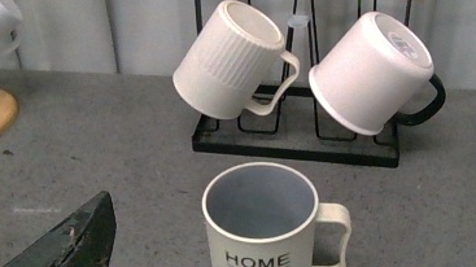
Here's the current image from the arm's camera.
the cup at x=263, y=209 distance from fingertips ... 337mm
